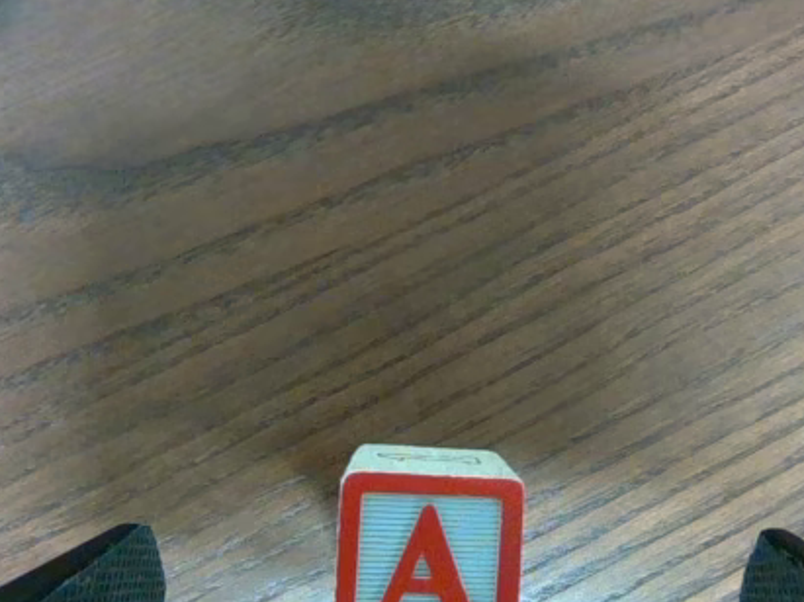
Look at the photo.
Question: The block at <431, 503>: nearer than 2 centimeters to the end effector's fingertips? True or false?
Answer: True.

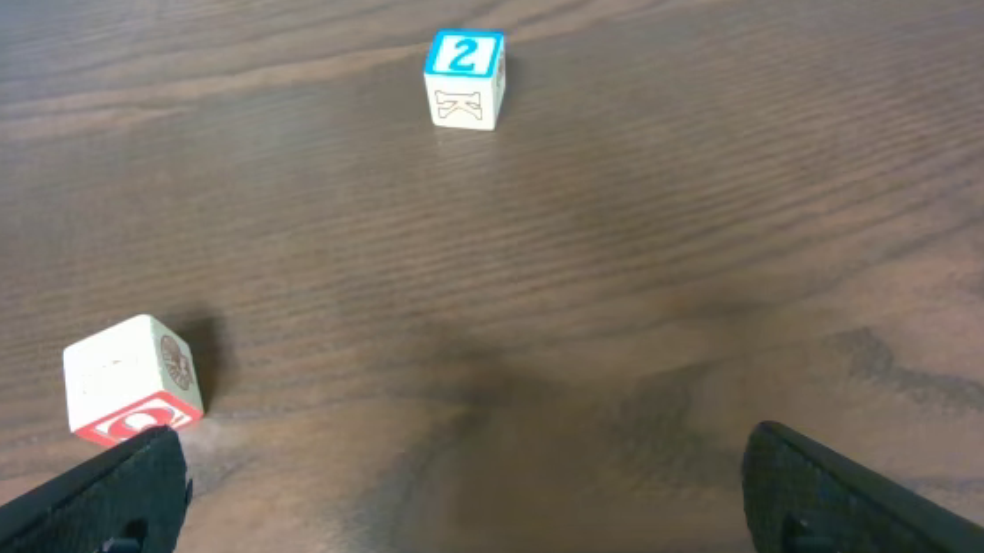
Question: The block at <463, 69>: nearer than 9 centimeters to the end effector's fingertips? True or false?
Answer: False.

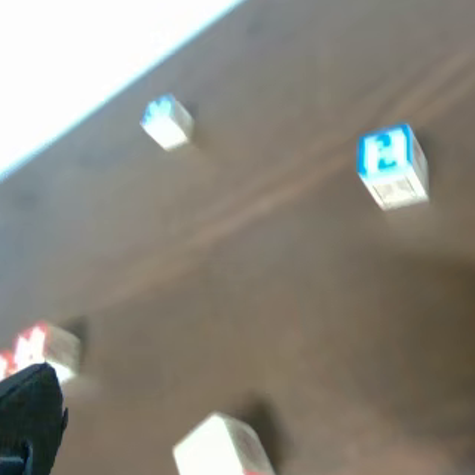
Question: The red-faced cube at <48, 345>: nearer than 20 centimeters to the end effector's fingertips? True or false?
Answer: False.

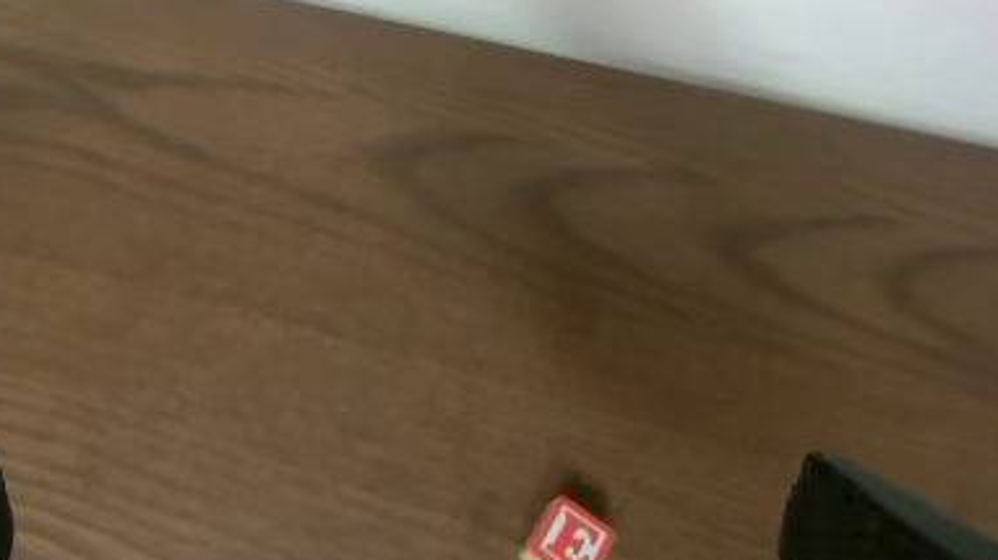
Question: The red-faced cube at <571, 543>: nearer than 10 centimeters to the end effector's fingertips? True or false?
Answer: False.

